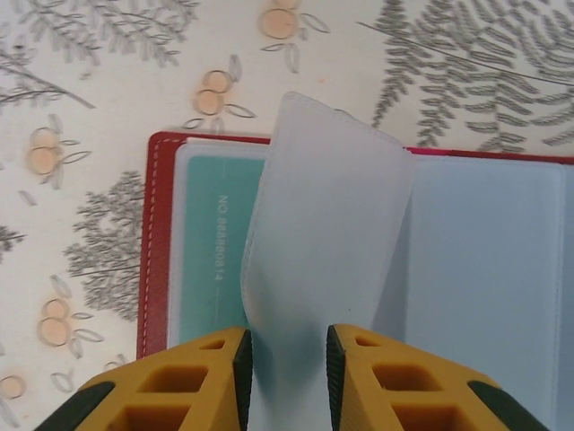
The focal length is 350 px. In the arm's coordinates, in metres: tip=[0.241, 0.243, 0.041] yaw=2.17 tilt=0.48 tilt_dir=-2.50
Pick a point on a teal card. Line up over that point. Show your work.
Teal card: pixel (221, 183)
Spot straight below the gripper: (291, 323)
Gap right in the picture ~ -0.023 m
Gap up in the picture ~ 0.045 m
Picture right, in the arm's axes = (cos(yaw), sin(yaw)) = (cos(2.17), sin(2.17)) = (-0.564, 0.826)
Picture up, in the arm's axes = (-sin(yaw), cos(yaw)) = (-0.826, -0.564)
Move = gap right * picture right + gap up * picture up = -0.023 * (-0.564, 0.826) + 0.045 * (-0.826, -0.564) = (-0.024, -0.044) m
Target = tip + move = (0.241, 0.243) + (-0.024, -0.044) = (0.217, 0.199) m
Distance to move = sqrt((-0.024)**2 + (-0.044)**2) = 0.050 m
Lined up before moving (within 0.02 m)? 0.050 >= 0.02, so no
